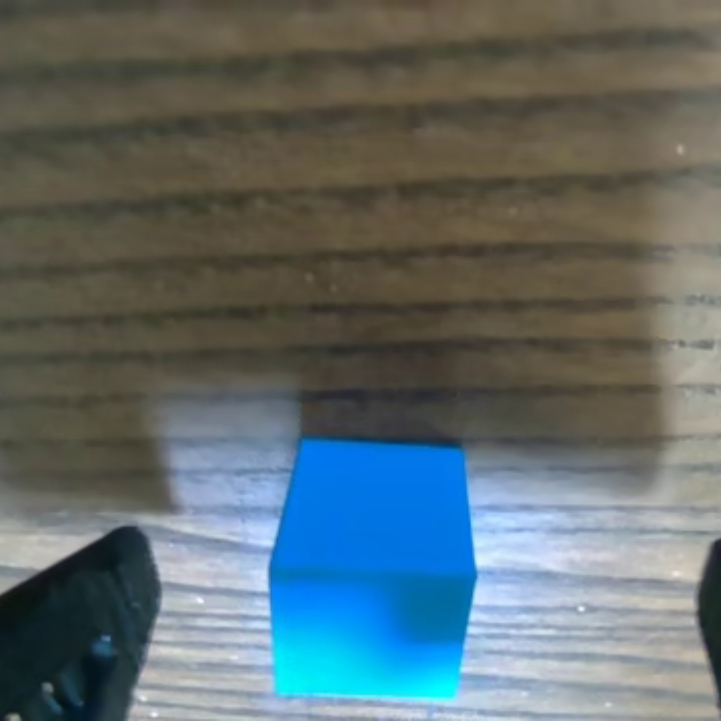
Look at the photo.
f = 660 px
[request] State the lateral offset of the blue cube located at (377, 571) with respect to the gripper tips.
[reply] 0.6 centimetres to the left.
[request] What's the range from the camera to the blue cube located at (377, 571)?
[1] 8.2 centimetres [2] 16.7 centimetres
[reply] 1
